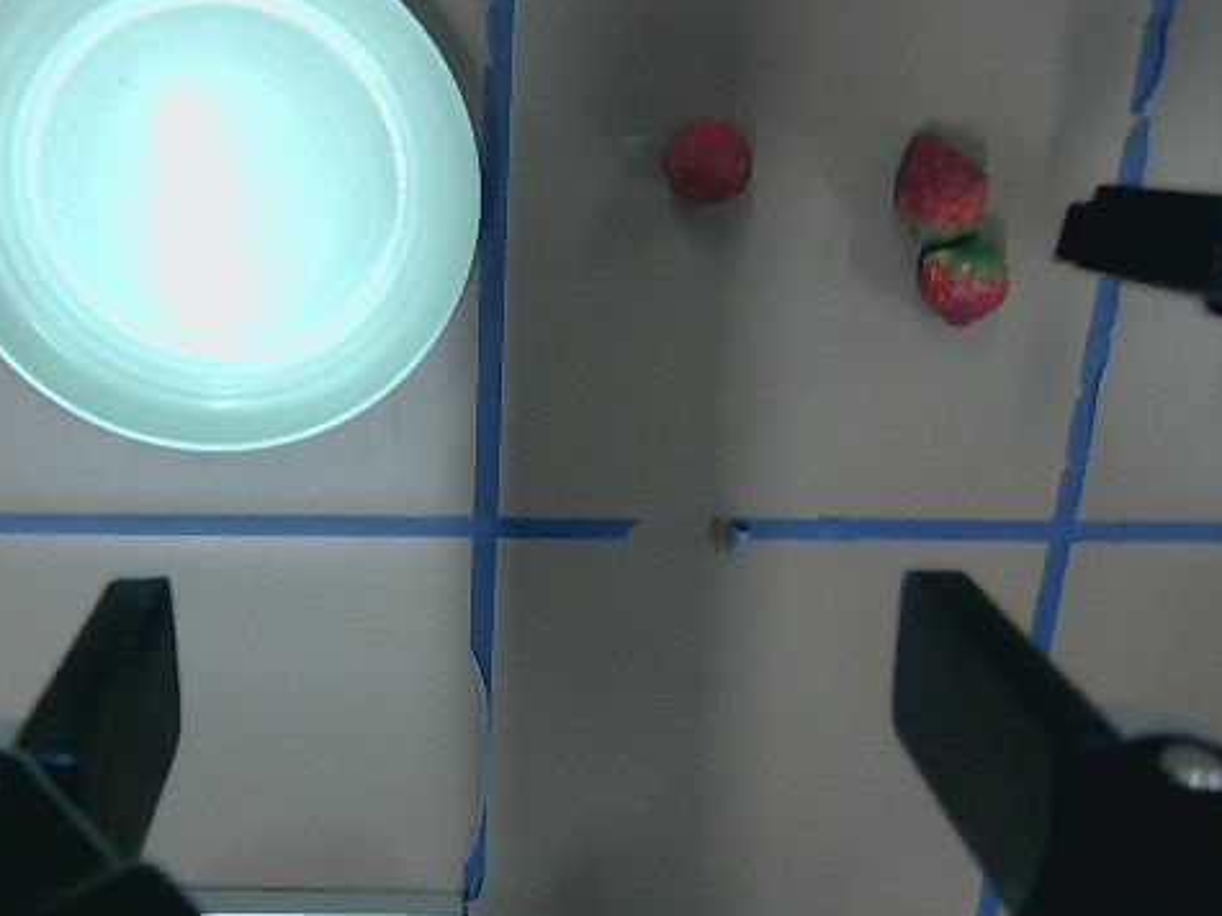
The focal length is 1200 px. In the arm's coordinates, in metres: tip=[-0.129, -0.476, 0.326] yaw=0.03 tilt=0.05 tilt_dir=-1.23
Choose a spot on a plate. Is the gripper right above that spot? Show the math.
Plate: pixel (201, 160)
Going straight down, the gripper lands at: (483, 216)
Error right in the picture ~ -0.102 m
Error up in the picture ~ 0.024 m
Picture right, in the arm's axes = (cos(yaw), sin(yaw)) = (cos(0.03), sin(0.03)) = (1.000, 0.030)
Picture up, in the arm's axes = (-sin(yaw), cos(yaw)) = (-0.030, 1.000)
Move = error right * picture right + error up * picture up = -0.102 * (1.000, 0.030) + 0.024 * (-0.030, 1.000) = (-0.103, 0.021) m
New position = tip + move = (-0.129, -0.476) + (-0.103, 0.021) = (-0.232, -0.455) m
Distance to move = sqrt((-0.103)**2 + 0.021**2) = 0.105 m
Lined up (within 0.02 m)? 0.105 >= 0.02, so no
